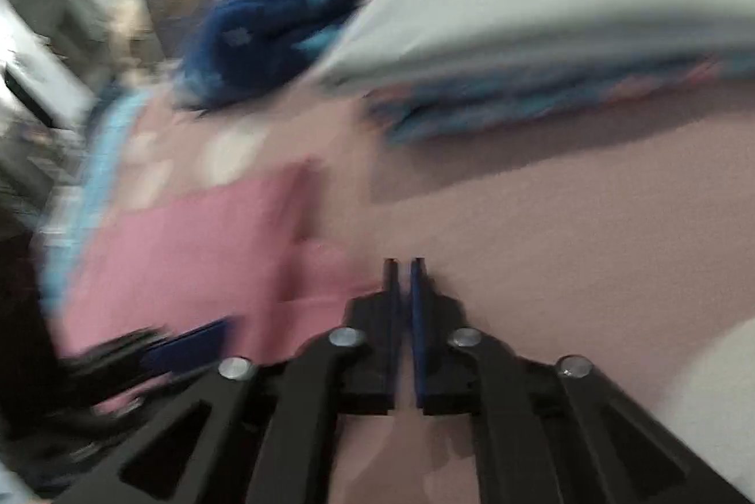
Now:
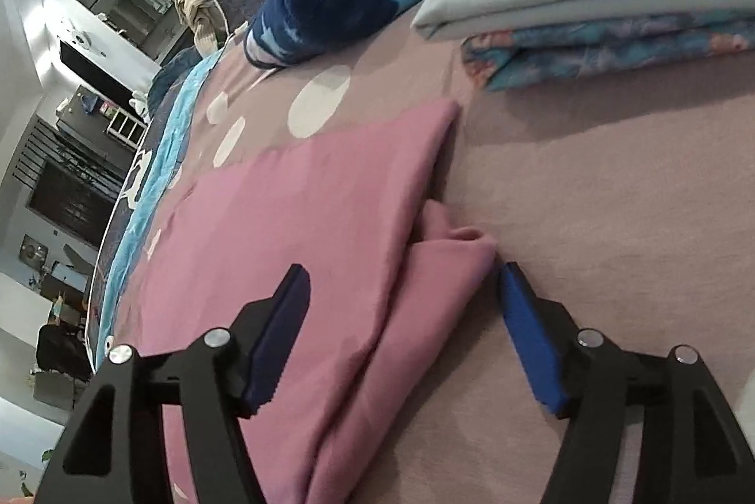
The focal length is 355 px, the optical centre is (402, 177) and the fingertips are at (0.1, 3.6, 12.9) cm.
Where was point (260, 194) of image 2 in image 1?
[177, 239]
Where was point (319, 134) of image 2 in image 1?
[231, 183]
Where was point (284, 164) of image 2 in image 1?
[202, 211]
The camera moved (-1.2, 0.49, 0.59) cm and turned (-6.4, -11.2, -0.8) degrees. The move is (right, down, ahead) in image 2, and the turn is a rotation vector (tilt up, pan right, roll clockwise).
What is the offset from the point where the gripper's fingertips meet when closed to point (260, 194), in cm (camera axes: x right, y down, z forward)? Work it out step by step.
Same point in image 1: (177, 239)
Lens distortion: too large to triangulate
Depth by eye ≈ 25.6 cm
Right of the camera ≈ -10.8 cm
Down from the camera ≈ 1.3 cm
From the fingertips = (right, down, depth) − fingertips = (-10.8, 1.3, 25.6) − (0.1, 3.6, 12.9) = (-10.9, -2.3, 12.7) cm
If I closed now, would that point be between the fingertips? no
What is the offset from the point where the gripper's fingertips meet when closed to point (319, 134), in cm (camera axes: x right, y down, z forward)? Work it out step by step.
Same point in image 1: (231, 183)
Lens distortion: small
Corrected for the turn = (231, 183) rotated by (6.4, 11.2, 0.8) degrees = (310, 142)
Parallax in x = 310 − 319 = -9 px, too small to triangulate
Depth by eye ≈ 24.3 cm
Right of the camera = (x − centre x) × depth ÷ focal length = (319 − 402) × 24.3 ÷ 355 = -5.7 cm
Down from the camera = (y − centre y) × depth ÷ focal length = (134 − 177) × 24.3 ÷ 355 = -2.9 cm
From the fingertips = (right, down, depth) − fingertips = (-5.7, -2.9, 24.3) − (0.1, 3.6, 12.9) = (-5.8, -6.5, 11.4) cm
If I closed now, would that point be between the fingertips? no
